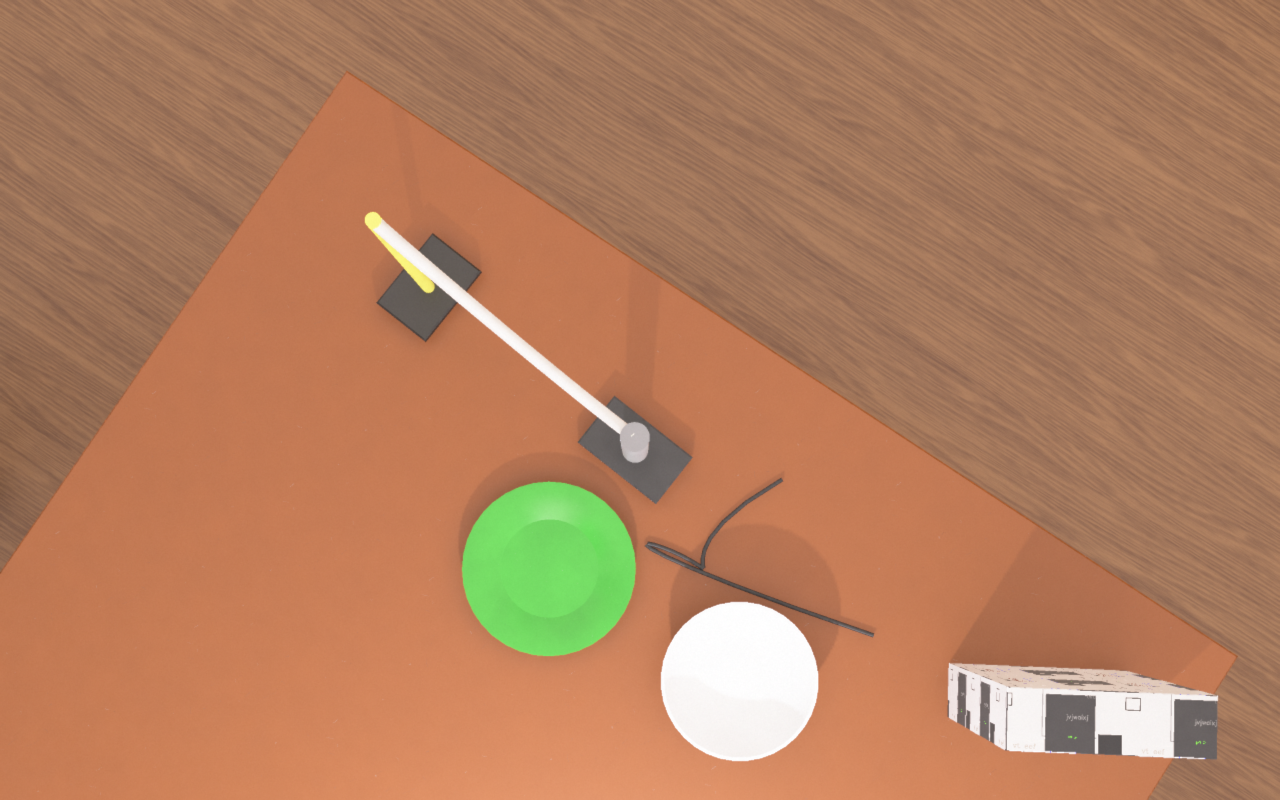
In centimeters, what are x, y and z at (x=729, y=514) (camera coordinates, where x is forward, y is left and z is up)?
(183.4, -9.7, -12.4)

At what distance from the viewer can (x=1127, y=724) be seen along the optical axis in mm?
1532

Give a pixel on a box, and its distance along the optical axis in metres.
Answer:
(1082, 711), 1.533 metres

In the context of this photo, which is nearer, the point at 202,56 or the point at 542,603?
the point at 542,603

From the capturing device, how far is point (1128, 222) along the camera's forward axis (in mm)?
2785

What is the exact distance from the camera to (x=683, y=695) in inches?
71.12

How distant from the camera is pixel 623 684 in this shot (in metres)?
1.82

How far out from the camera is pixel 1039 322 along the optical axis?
9.093 ft

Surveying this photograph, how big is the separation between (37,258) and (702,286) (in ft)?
3.58

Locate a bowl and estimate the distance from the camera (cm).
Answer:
(739, 681), 181.9 cm

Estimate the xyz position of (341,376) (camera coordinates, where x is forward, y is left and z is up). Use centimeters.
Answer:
(184.9, 32.5, 2.6)

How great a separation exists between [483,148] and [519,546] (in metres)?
1.13

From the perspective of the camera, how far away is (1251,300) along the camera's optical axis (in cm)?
277.5

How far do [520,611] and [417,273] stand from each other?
0.38 metres

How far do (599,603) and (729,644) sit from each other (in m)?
0.15

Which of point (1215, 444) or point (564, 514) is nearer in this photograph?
point (564, 514)

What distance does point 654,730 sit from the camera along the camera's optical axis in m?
1.82

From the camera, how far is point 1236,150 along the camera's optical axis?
9.170 feet
